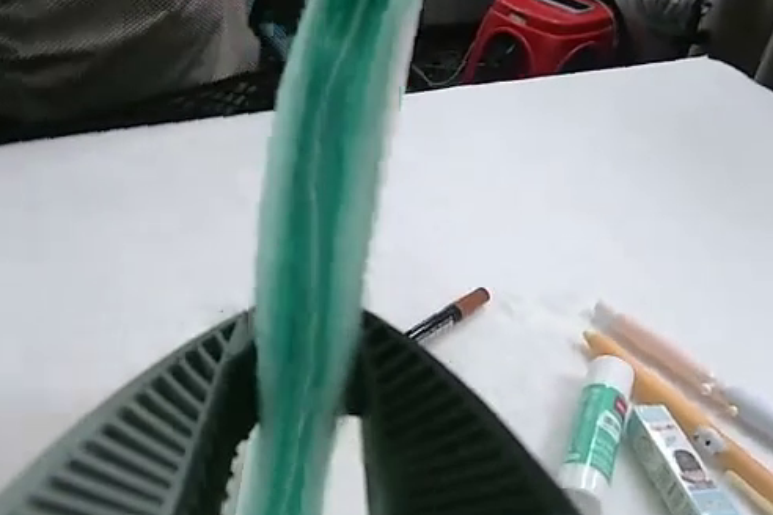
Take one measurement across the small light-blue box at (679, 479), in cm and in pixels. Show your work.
Physical size ≈ 2.1 cm
Edge pixels: (660, 493), (702, 464)
Size in pixels = √((702 − 660)² + (493 − 464)²) = 51 px
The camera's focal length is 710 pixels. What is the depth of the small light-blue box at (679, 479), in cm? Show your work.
Distance = focal length × physical size / size in pixels = 710 × 2.1 / 51 = 29.2 cm
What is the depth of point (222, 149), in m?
0.493
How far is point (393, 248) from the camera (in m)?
0.418
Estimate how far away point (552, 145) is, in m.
0.539
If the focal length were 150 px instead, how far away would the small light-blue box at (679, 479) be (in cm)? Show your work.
Distance = focal length × physical size / size in pixels = 150 × 2.1 / 51 = 6.2 cm
